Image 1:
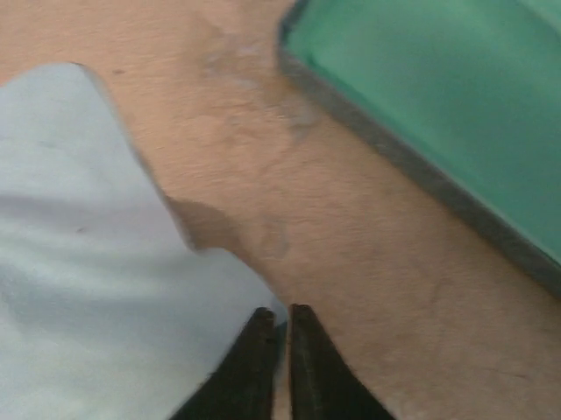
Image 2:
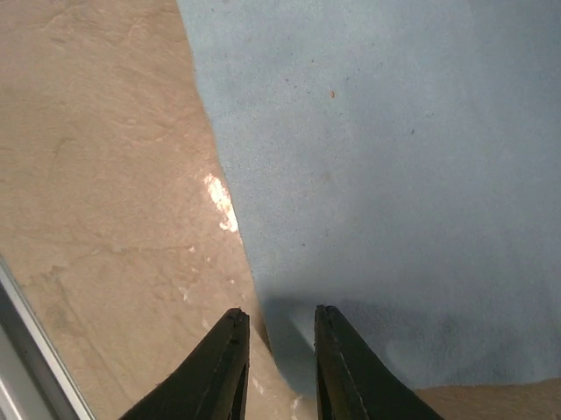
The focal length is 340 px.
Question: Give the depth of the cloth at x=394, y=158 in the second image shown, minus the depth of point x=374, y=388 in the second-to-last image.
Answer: -2.3 cm

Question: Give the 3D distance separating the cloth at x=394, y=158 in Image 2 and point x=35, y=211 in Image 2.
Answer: roughly 13.5 cm

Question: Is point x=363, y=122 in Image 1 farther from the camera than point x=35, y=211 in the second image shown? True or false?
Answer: false

